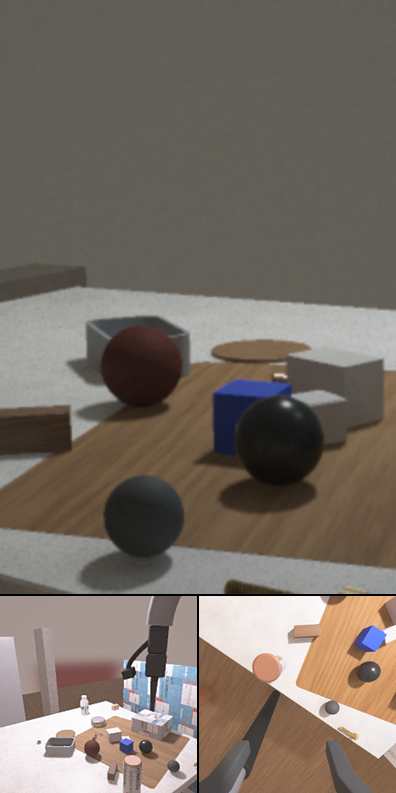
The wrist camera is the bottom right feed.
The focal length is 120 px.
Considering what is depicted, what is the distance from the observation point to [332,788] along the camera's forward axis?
1.756 metres

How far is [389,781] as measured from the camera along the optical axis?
1.743 metres

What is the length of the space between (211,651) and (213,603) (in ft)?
3.604

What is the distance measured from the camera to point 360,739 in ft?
1.416

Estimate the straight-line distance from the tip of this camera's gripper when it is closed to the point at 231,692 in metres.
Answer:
1.408

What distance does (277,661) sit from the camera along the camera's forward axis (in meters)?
0.221

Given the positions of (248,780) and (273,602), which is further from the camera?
(248,780)

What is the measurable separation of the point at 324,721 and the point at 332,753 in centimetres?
34.1

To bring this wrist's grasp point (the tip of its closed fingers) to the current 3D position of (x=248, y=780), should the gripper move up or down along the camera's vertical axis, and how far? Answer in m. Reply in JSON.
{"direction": "down", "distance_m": 1.132}

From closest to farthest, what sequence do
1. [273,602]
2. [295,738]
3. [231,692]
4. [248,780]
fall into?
[273,602] < [231,692] < [295,738] < [248,780]

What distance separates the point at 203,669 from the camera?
1.237m

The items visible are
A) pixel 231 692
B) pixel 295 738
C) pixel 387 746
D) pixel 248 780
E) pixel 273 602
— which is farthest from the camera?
pixel 248 780

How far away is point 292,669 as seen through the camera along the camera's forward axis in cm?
35.6

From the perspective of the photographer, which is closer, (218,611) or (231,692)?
(218,611)

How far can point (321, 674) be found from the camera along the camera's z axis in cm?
36.2

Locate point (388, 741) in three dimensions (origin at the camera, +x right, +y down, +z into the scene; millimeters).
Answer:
(321, 164, 435)

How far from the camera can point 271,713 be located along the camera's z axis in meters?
0.855

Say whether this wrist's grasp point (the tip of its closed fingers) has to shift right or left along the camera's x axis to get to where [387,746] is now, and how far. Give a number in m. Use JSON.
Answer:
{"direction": "right", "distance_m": 0.328}

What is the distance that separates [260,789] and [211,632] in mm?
2078

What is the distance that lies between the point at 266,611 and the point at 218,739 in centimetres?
163.6

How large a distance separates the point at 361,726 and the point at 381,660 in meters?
0.216

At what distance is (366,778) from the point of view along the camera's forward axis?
1714mm

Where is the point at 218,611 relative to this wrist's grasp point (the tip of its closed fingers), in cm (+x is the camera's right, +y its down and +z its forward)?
(-19.1, -24.6, 21.9)

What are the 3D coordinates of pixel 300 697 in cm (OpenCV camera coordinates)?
(0.9, 0.8, 38.1)

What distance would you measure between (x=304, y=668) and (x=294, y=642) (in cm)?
7.6

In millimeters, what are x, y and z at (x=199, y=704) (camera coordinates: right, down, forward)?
(-949, 101, 1200)

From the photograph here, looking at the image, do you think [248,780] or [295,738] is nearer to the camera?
[295,738]
